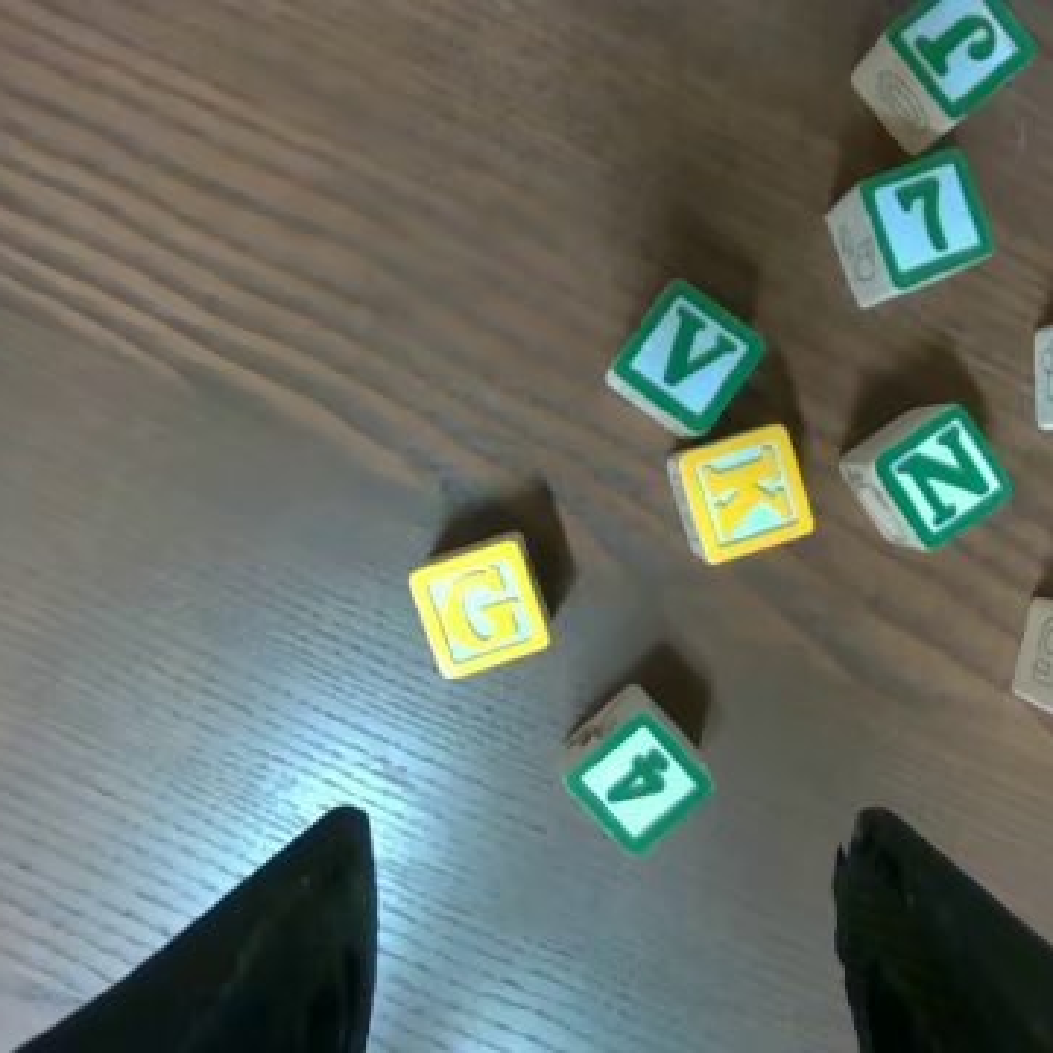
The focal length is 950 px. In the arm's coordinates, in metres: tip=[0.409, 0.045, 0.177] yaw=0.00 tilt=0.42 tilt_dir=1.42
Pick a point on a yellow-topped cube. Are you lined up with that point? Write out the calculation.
Yellow-topped cube: at (472, 586)
Where the gripper would land: (554, 631)
Offset right in the image ~ -0.022 m
Offset up in the image ~ 0.012 m
Image right, in the arm's axes = (cos(yaw), sin(yaw)) = (cos(0.00), sin(0.00)) = (1.000, 0.000)
Image up, in the arm's axes = (-sin(yaw), cos(yaw)) = (0.000, 1.000)
Move = offset right * image right + offset up * image up = -0.022 * (1.000, 0.000) + 0.012 * (0.000, 1.000) = (-0.022, 0.012) m
Goal = tip + move = (0.409, 0.045) + (-0.022, 0.012) = (0.387, 0.057) m
Length of the move = sqrt((-0.022)**2 + 0.012**2) = 0.025 m
Lined up (within 0.02 m)? 0.025 >= 0.02, so no
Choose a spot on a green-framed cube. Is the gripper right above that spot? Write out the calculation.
Green-framed cube: at (688, 361)
Where the gripper would land: (554, 631)
Offset right in the image ~ 0.033 m
Offset up in the image ~ 0.071 m
Image right, in the arm's axes = (cos(yaw), sin(yaw)) = (cos(0.00), sin(0.00)) = (1.000, 0.000)
Image up, in the arm's axes = (-sin(yaw), cos(yaw)) = (0.000, 1.000)
Move = offset right * image right + offset up * image up = 0.033 * (1.000, 0.000) + 0.071 * (0.000, 1.000) = (0.033, 0.071) m
Goal = tip + move = (0.409, 0.045) + (0.033, 0.071) = (0.442, 0.116) m
Length of the move = sqrt(0.033**2 + 0.071**2) = 0.078 m
Lined up (within 0.02 m)? 0.078 >= 0.02, so no
